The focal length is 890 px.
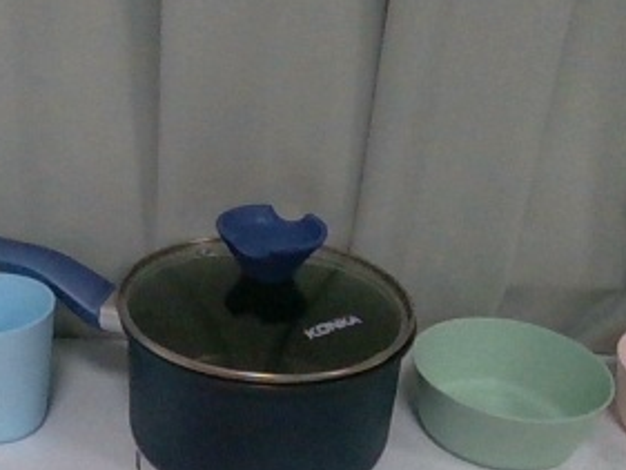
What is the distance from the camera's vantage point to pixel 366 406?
0.487m

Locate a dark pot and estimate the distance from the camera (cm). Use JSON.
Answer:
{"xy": [261, 406], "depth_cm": 45.5}

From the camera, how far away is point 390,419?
0.583 meters

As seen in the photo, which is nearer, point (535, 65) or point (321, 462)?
point (321, 462)

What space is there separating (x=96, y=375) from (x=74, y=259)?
0.293 feet

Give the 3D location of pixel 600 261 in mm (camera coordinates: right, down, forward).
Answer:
(193, 21, 647)

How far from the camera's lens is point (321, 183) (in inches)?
22.94

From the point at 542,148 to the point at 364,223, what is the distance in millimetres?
118

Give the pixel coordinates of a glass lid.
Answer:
(346,321)

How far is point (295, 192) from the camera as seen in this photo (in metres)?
0.584

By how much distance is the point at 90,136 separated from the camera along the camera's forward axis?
1.783ft

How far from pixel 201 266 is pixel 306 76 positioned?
0.128 m

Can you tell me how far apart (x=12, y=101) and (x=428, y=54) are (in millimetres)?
244

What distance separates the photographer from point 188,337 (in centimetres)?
47.3

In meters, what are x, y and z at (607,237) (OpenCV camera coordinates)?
(0.194, 0.004, 0.640)

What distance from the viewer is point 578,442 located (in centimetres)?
54.9

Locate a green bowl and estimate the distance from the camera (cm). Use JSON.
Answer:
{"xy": [506, 390], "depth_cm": 62.0}

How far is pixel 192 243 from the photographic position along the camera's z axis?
1.885 feet

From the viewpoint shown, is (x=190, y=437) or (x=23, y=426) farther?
(x=23, y=426)

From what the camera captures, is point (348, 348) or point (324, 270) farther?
point (324, 270)
